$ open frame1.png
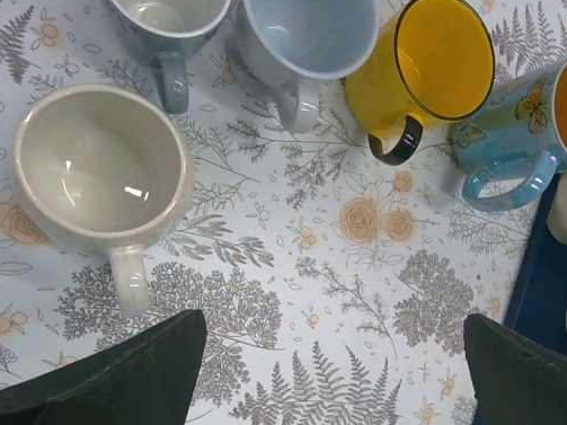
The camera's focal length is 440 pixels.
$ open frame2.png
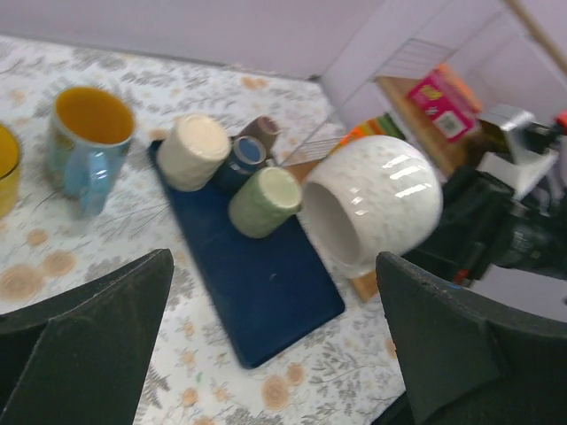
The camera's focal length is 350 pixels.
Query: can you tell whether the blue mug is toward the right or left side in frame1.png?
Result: right
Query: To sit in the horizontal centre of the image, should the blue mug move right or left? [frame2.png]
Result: right
